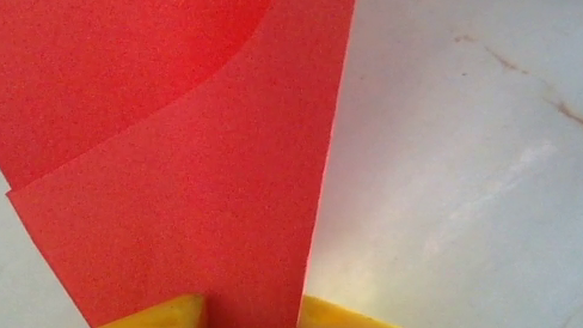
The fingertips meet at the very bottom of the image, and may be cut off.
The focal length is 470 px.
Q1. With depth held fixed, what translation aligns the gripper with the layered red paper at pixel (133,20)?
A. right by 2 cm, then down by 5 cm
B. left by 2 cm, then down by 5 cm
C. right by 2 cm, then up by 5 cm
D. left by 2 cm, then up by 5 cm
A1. D. left by 2 cm, then up by 5 cm

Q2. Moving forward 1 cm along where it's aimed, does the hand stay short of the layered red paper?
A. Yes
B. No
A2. A. Yes

